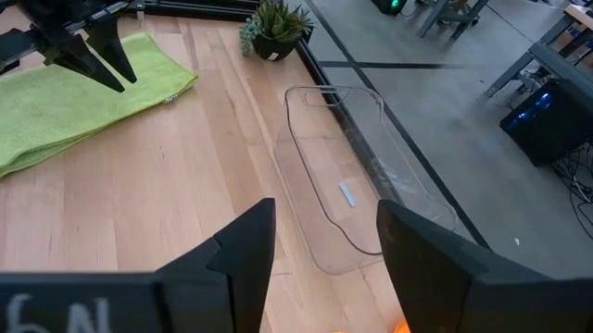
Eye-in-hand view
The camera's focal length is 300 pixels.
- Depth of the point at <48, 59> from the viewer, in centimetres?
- Its depth is about 33 cm.
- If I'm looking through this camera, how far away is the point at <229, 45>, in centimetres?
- The depth is 61 cm.
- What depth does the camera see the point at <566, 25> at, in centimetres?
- Depth: 213 cm.
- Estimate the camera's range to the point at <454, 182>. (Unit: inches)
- Roughly 72 in.
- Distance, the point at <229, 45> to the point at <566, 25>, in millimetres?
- Somewhere around 2663 mm.
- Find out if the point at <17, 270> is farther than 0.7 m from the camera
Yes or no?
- No.
